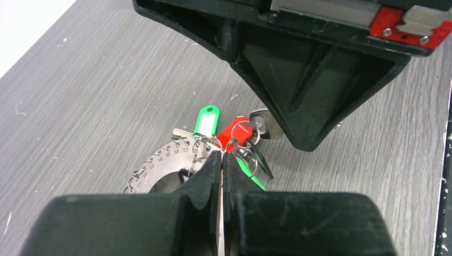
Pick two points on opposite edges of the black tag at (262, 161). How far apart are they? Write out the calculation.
Real size ≈ 3.3 cm
Opposite edges: (252, 143), (271, 178)
Apparent size = √((271 - 252)² + (178 - 143)²) = 40 px
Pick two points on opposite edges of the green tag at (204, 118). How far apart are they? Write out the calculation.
Real size ≈ 2.1 cm
Opposite edges: (197, 117), (218, 122)
Apparent size = √((218 - 197)² + (122 - 117)²) = 22 px
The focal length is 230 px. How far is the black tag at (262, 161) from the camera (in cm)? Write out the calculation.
Depth = focal length · real size / apparent size = 230 · 3.3 / 40 = 19.0 cm
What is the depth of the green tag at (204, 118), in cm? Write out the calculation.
Depth = focal length · real size / apparent size = 230 · 2.1 / 22 = 22.0 cm
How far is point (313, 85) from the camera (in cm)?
10.5
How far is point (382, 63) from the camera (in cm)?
8.2
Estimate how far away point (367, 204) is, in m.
0.034
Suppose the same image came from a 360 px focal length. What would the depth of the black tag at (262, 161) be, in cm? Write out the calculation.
Depth = focal length · real size / apparent size = 360 · 3.3 / 40 = 29.7 cm
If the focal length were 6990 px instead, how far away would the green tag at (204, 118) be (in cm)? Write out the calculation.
Depth = focal length · real size / apparent size = 6990 · 2.1 / 22 = 667.2 cm
